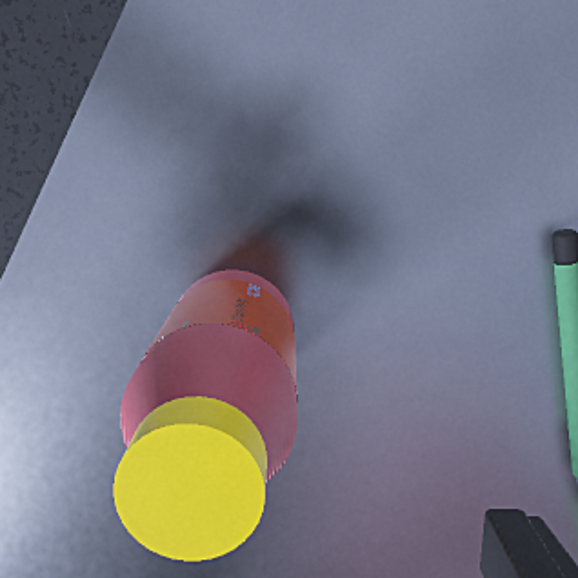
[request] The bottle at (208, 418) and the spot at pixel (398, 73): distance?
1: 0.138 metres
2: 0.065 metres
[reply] 1
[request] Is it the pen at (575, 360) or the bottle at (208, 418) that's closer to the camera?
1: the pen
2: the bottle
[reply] 2
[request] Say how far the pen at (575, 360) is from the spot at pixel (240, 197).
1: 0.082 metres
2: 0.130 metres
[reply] 2
